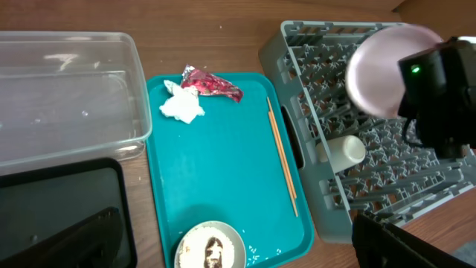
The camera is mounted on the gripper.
**Question:** How far is the black tray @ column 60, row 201 beyond where the jaws currently end, along the gripper axis? Reply in plain English.
**Answer:** 223 millimeters or so.

**Question:** how far left or right do the fingers have to go to be in line with the off-white bowl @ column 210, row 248
Reply in plain English.
**Answer:** 50 millimeters left to line up with the off-white bowl.

**Question:** How far forward is the red wrapper, measured from the fingertips along where the gripper points? Reply in plain English.
**Answer:** 436 millimeters forward.

**Question:** Am I to the right of the white tissue, meaning I should slide left?
**Answer:** Yes.

**Question:** What advance is still needed to bring the fingertips level with the off-white bowl? Reply in plain English.
**Answer:** Something like 219 millimeters.

**Question:** Robot, how far up or down in your own frame do you need to shift to line up with the off-white bowl? Reply in plain English.
**Answer:** Offset is 290 millimeters down.

**Question:** how far r the fingers from the small pink cup
Reply in plain English.
**Answer:** 437 millimeters.

**Question:** My fingers vs the black tray: how far apart, left to right? Reply in plain English.
**Answer:** My estimate is 283 millimeters left.

